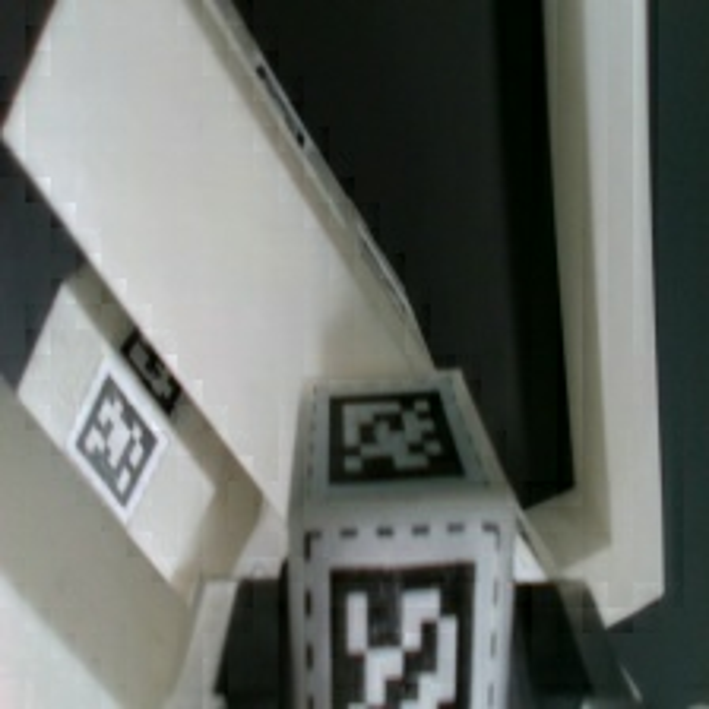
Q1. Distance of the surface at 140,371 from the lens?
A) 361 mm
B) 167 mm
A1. B

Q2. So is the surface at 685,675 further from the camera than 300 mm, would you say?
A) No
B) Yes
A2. A

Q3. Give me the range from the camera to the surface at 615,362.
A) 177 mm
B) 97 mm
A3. A

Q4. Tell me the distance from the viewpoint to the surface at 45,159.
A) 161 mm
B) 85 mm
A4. B

